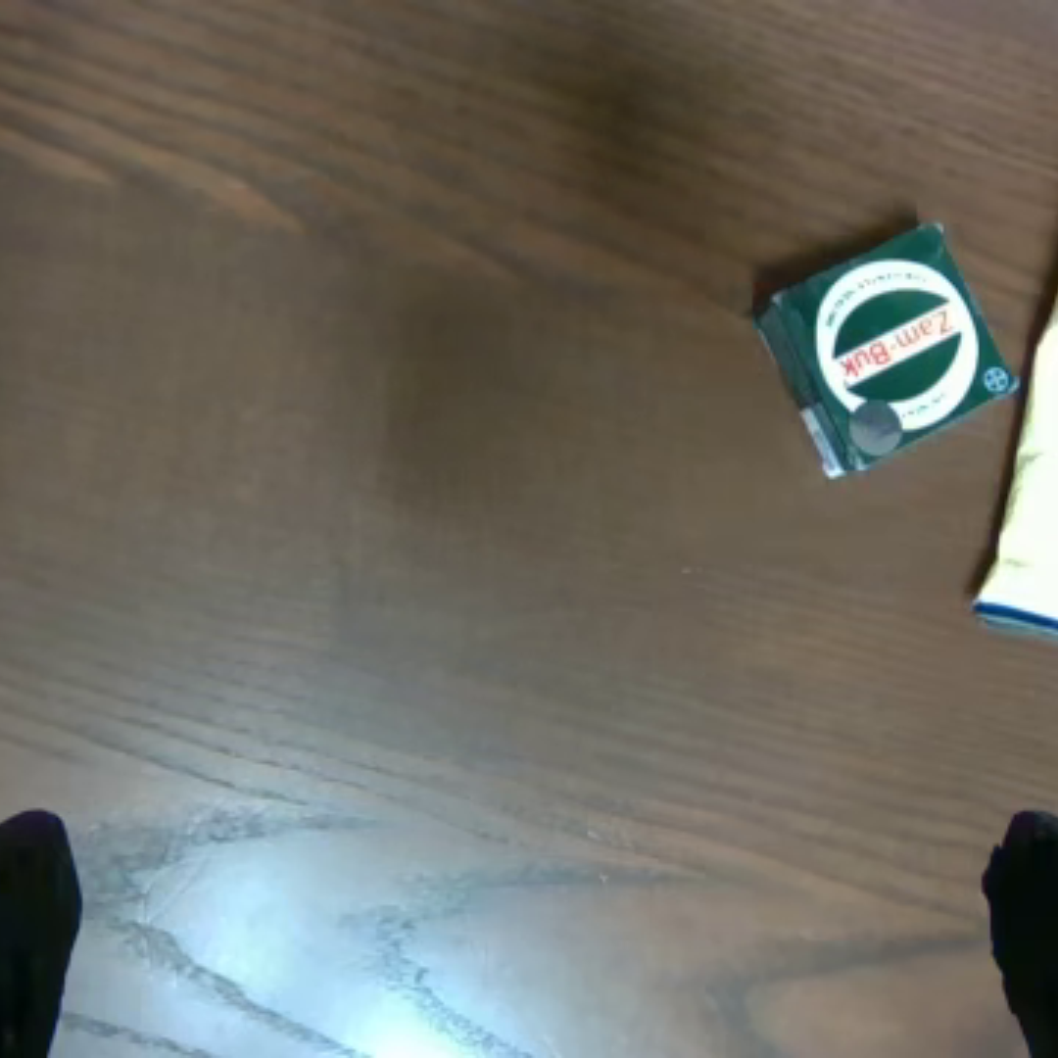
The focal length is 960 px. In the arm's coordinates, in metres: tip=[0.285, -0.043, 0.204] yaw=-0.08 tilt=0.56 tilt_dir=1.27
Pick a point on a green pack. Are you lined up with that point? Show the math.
Green pack: pixel (880, 339)
Spot straight below the gripper: (433, 696)
Offset right in the image ≈ 0.137 m
Offset up in the image ≈ 0.114 m
Image right, in the arm's axes = (cos(yaw), sin(yaw)) = (cos(-0.08), sin(-0.08)) = (0.997, -0.080)
Image up, in the arm's axes = (-sin(yaw), cos(yaw)) = (0.080, 0.997)
Move = offset right × image right + offset up × image up = 0.137 × (0.997, -0.080) + 0.114 × (0.080, 0.997) = (0.146, 0.103) m
Target = tip + move = (0.285, -0.043) + (0.146, 0.103) = (0.431, 0.060) m
Distance to move = √(0.146² + 0.103²) = 0.179 m
Lined up (within 0.02 m)? 0.179 ≥ 0.02, so no
